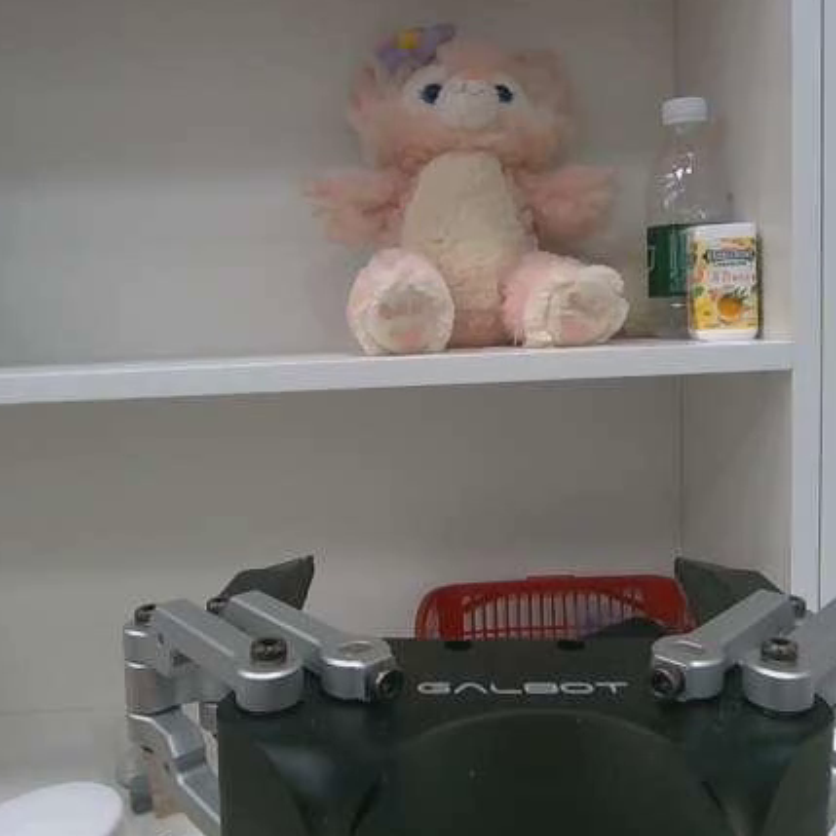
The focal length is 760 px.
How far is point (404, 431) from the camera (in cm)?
72.1
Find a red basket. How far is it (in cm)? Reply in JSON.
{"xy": [550, 607], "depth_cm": 73.0}
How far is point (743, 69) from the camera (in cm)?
53.6
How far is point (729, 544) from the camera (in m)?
0.610
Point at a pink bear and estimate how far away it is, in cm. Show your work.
Location: (464, 197)
Opposite edges: (316, 209), (610, 173)
Apparent size = sqrt((610 - 316)^2 + (209 - 173)^2) = 296 px
True size: about 23.3 cm
Depth = focal length * true size / apparent size = 760 * 23.3 / 296 = 59.8 cm
